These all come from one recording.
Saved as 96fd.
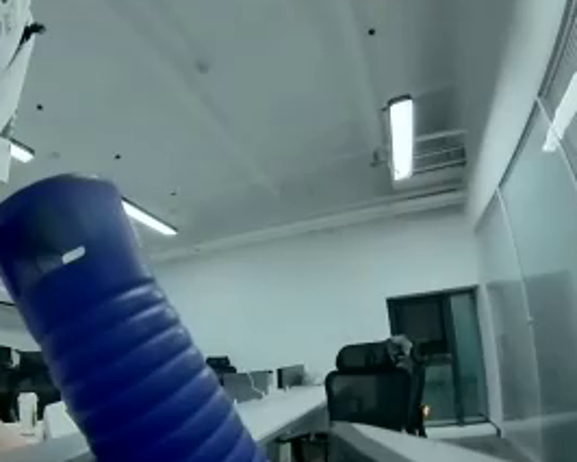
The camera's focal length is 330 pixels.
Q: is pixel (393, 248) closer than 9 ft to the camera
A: Nope.
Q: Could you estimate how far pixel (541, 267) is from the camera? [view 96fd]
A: Maybe 6.8 ft.
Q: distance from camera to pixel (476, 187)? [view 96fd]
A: Close to 10.2 ft.
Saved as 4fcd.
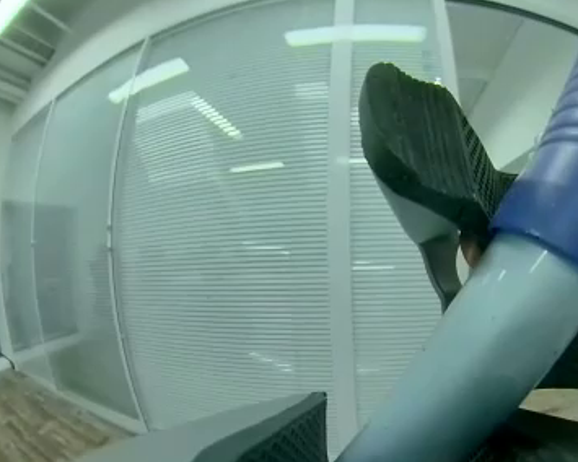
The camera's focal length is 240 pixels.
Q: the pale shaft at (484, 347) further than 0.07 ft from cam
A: Yep.
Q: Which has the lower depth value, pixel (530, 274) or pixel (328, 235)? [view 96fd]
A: Pretty sure it's pixel (530, 274).
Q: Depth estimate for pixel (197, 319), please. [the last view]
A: Its depth is about 3.8 ft.
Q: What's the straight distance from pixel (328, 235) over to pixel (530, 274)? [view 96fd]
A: The distance is about 9.6 ft.
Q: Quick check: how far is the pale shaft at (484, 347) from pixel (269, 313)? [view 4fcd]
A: Roughly 3.5 ft.
